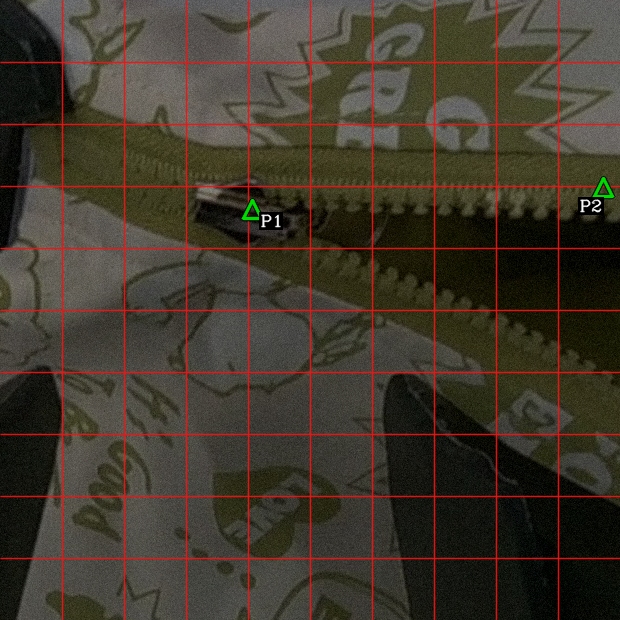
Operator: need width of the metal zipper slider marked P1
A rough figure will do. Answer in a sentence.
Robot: For the metal zipper slider marked P1, the width is 10 mm.
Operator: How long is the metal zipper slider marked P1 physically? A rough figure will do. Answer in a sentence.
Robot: The maximum extent of the metal zipper slider marked P1 is roughly 19 mm.
